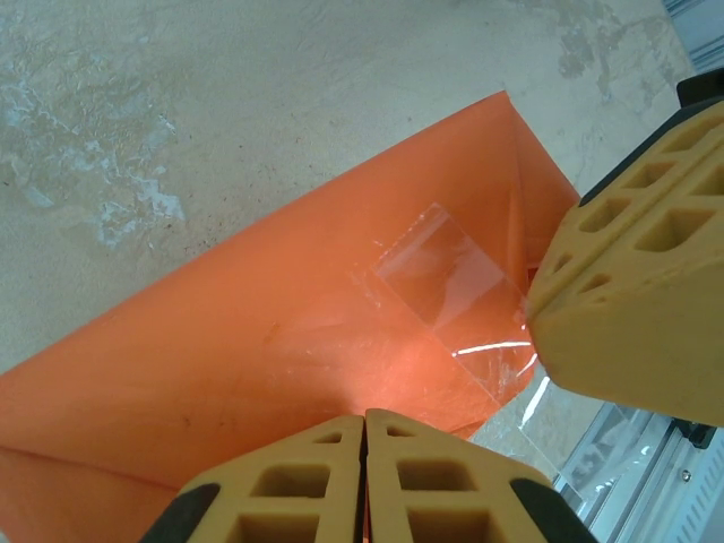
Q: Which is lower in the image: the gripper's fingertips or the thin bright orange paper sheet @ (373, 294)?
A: the gripper's fingertips
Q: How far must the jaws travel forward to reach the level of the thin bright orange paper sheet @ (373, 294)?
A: 1.6cm
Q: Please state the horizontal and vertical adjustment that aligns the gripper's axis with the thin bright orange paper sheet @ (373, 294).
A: 0.3cm to the right / 2.4cm up
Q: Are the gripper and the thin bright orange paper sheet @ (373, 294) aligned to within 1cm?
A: no
